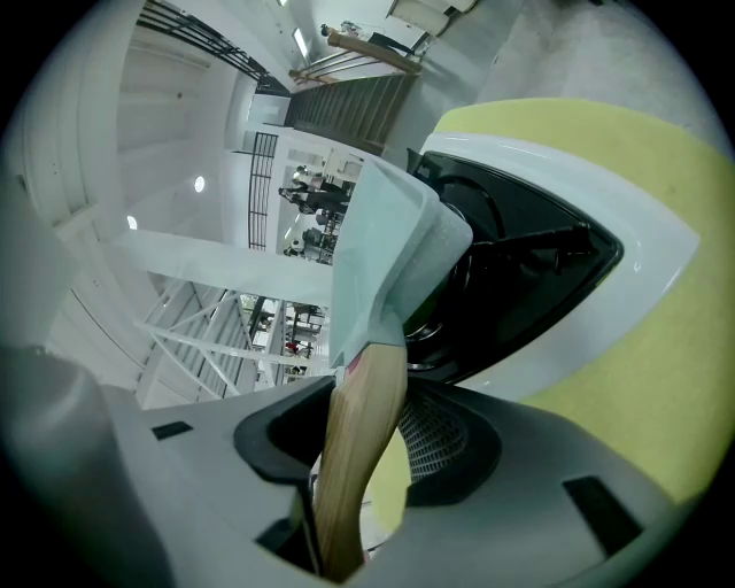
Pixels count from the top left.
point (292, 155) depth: 4.5m
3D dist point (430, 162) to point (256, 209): 7.3m
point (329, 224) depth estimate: 5.2m
